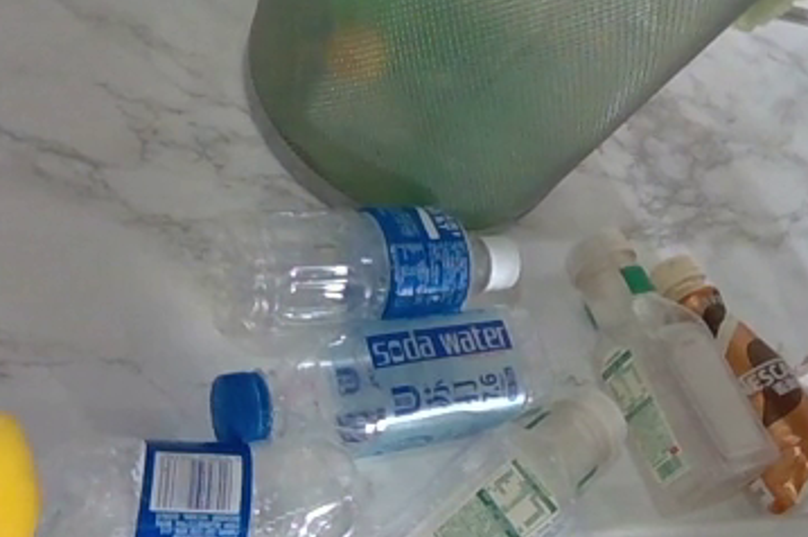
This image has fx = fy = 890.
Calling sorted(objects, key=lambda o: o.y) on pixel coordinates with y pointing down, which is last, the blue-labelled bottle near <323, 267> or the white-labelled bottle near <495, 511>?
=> the white-labelled bottle
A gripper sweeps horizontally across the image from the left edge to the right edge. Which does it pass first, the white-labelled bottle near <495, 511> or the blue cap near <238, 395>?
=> the blue cap
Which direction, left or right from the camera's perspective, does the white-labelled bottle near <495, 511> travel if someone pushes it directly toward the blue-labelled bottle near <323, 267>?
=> left
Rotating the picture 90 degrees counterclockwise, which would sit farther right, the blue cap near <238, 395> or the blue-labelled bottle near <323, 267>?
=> the blue cap
